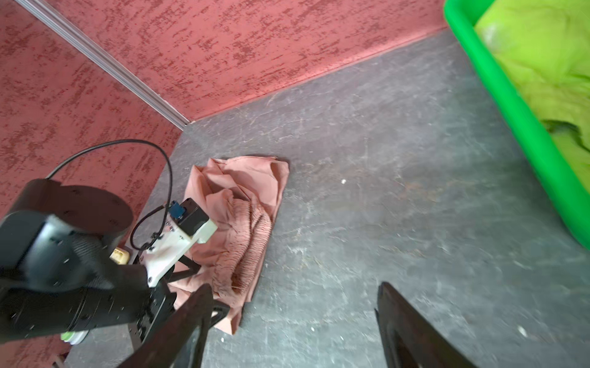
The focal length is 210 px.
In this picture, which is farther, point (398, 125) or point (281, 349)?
point (398, 125)

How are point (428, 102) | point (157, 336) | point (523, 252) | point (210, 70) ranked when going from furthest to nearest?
point (210, 70) → point (428, 102) → point (523, 252) → point (157, 336)

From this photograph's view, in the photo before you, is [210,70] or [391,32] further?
[210,70]

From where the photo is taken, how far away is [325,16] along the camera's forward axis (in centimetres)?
42.9

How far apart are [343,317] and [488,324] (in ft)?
0.458

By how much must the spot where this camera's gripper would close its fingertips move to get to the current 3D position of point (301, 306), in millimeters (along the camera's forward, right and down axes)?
(194, 15, 116)

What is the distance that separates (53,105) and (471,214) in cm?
93.0

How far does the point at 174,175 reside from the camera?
0.666 m

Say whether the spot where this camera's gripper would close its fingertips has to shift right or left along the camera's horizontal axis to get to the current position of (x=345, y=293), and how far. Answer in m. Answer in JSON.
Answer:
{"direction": "right", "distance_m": 0.071}

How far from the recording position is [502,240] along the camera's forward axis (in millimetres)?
216

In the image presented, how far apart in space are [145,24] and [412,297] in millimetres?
765

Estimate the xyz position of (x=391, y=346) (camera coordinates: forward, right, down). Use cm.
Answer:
(8.2, 4.0, 6.2)

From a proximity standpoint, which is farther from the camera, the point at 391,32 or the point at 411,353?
the point at 391,32

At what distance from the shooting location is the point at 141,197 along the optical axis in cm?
71.8

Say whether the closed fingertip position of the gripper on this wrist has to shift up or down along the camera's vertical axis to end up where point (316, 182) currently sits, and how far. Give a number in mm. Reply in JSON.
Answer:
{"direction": "up", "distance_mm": 44}

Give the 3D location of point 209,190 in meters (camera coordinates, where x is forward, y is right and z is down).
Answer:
(0.446, -0.175, 0.024)

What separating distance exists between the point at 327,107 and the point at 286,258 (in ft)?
0.985

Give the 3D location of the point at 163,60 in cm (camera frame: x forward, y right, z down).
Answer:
(61.4, -37.9, -32.7)

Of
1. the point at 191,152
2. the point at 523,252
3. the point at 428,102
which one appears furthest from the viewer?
the point at 191,152

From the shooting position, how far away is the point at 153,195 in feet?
2.228

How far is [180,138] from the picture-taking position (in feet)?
2.578

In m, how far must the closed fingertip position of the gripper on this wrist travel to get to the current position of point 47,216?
0.184

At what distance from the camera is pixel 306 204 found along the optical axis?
36.1 cm

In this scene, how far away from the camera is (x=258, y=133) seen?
20.98 inches

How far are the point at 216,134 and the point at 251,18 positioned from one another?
1.030 ft

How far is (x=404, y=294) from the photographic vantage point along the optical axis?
23.7cm

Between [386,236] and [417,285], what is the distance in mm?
60
